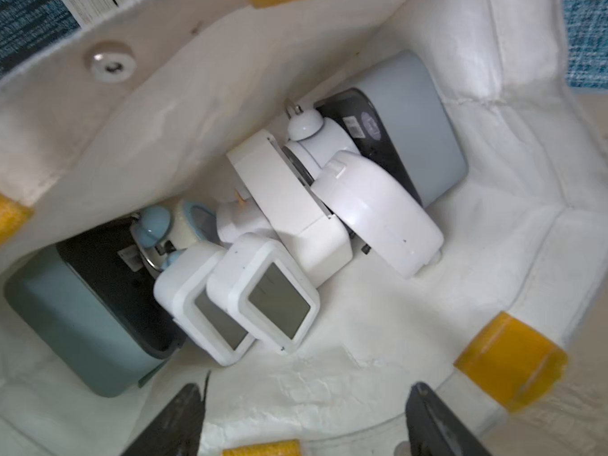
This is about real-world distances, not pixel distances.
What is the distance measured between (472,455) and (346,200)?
146 millimetres

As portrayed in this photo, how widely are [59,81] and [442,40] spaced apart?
0.579 feet

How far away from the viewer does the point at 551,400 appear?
0.200 meters

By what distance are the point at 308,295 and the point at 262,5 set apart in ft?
0.539

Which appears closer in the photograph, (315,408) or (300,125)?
(315,408)

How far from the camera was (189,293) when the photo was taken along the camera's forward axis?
19.2 cm

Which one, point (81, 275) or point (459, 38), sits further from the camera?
point (81, 275)

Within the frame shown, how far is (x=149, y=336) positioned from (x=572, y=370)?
0.957 feet

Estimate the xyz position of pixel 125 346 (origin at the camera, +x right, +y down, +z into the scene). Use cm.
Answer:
(-11.8, 7.4, 20.0)

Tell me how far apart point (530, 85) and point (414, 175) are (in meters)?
0.072

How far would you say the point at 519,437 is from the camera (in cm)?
19.4

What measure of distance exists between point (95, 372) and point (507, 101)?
0.972 ft

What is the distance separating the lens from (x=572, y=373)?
0.205 meters

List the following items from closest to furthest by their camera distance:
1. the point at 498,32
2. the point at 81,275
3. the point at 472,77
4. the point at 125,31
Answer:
1. the point at 125,31
2. the point at 498,32
3. the point at 472,77
4. the point at 81,275

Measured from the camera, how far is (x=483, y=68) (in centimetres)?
15.7

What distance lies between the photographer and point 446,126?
197 millimetres

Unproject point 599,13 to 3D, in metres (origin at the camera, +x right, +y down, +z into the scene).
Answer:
(0.316, -0.214, 0.324)

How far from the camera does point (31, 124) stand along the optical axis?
0.341 feet

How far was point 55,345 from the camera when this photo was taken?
19.8 centimetres

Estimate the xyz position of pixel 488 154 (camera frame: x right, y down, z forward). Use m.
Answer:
(0.120, -0.044, 0.196)

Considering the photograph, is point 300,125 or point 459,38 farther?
point 300,125

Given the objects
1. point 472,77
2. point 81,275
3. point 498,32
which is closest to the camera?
point 498,32

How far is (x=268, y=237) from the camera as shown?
213 millimetres
